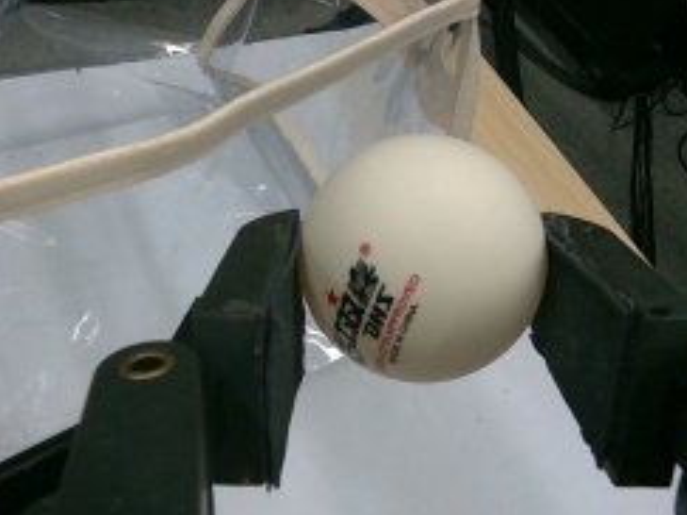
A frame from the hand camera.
Estimate the camera's range to the white ball located at 422,258. (in cm) A rough figure will do.
=> 7
From this vantage point, how far off is the spot at pixel 504,479? (in cm) A rough figure will do.
=> 33
Need depth of the spot at pixel 29,103 from the camera. (in cm) A rough figure will do.
=> 40
Give me the range from the camera to the spot at pixel 72,230. (in cm) A rough figure will do.
=> 36
In this photo, does the spot at pixel 63,148 lie less than 80 cm from the point the shot was taken from? Reply YES or NO.
=> YES
Measure how far the white ball located at 422,258 and the spot at pixel 521,168 are from each other. (in cm) A rough figure will do.
=> 45
Depth of the spot at pixel 566,26 minus depth of the spot at pixel 521,168? (in cm) A rough figure will do.
=> 106
